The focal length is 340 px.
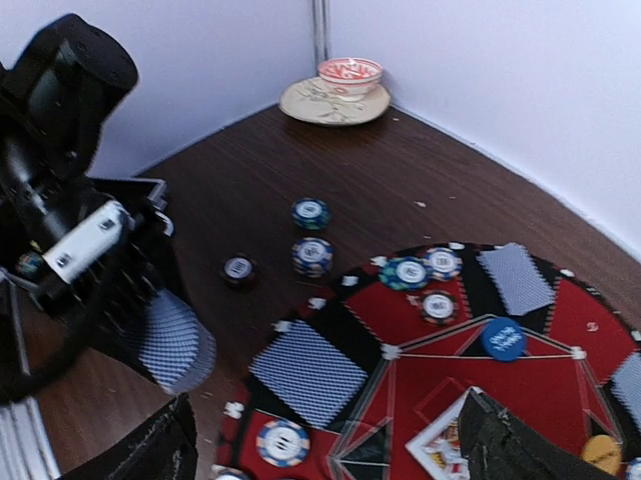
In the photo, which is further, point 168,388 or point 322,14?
point 322,14

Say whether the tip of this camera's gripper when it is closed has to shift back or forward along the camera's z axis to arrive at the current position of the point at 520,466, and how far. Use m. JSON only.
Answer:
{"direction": "back", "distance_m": 0.035}

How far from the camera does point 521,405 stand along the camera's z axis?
0.25 meters

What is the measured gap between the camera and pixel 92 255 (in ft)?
0.38

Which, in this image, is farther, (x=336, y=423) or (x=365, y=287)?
(x=365, y=287)

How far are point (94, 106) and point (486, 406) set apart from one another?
21.5 cm

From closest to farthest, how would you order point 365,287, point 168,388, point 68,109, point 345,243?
point 68,109 < point 168,388 < point 365,287 < point 345,243

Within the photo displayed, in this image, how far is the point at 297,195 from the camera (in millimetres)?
444

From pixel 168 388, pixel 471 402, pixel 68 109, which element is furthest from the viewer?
pixel 168 388

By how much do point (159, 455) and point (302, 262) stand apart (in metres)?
0.29

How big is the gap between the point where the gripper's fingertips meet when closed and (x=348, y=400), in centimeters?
20.0

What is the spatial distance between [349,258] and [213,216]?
0.18 metres

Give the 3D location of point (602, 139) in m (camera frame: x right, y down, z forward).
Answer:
(0.378, -0.134, 0.343)

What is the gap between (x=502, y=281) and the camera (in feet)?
1.11

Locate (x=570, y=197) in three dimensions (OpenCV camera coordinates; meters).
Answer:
(0.375, -0.061, 0.425)

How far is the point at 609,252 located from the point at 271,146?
1.747ft

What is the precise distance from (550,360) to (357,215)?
280 mm

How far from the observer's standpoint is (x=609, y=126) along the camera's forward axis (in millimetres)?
325

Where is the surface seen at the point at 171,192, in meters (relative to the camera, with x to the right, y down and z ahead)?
(-0.225, -0.066, 0.461)

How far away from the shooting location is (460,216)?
0.41 m

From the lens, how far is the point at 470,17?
39.9 cm

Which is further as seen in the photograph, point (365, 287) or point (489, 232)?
point (489, 232)

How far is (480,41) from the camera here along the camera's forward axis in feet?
1.35

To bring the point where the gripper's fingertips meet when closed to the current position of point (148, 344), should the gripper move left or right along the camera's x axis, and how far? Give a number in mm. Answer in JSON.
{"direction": "left", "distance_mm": 117}

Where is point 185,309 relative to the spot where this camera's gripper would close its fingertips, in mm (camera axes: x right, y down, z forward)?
(-89, -9, 107)

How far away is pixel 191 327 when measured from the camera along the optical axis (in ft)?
0.63

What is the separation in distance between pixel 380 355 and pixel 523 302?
0.17 m
